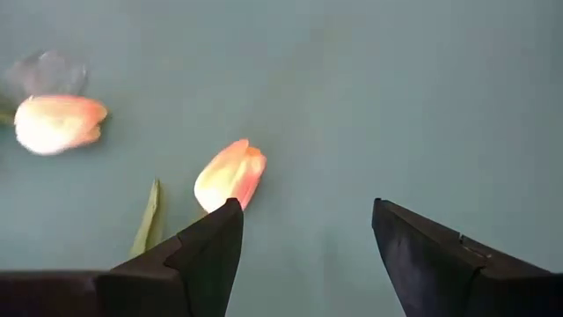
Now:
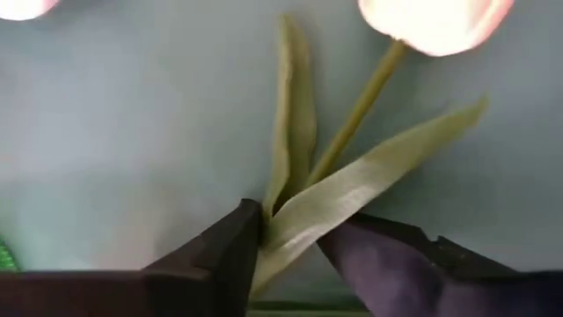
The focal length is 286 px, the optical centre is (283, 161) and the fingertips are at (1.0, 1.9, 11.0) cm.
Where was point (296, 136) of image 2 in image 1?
[150, 240]
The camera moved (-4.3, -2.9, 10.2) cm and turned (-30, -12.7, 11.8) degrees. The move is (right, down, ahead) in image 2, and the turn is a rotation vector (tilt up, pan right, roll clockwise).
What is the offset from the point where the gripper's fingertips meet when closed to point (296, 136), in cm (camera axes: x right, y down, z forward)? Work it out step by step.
Same point in image 1: (150, 240)
Lens distortion: small
Without the rotation = (150, 240) rotated by (30, 12.7, -11.8) degrees = (226, 104)
Parallax in x = 226 - 296 = -70 px
Pixels from centre = 226 - 283 = -57 px
Depth = (focal length · move right - pixels from centre · move ahead) / parallax = (286 · (-4.3) - (-57) · 10.2) / (-70) = (-1229.8 - (-581.4)) / (-70) = -648.4 / (-70) = 9.3 cm
Right of the camera = (x - centre x) · depth / focal length = (296 - 283) · 9.3 / 286 = 0.4 cm
Down from the camera = (y - centre y) · depth / focal length = (136 - 161) · 9.3 / 286 = -0.8 cm
Offset = (right, down, depth) - fingertips = (0.4, -0.8, 9.3) - (1.0, 1.9, 11.0) = (-0.6, -2.7, -1.7) cm
Would the fingertips close on that exact spot? no
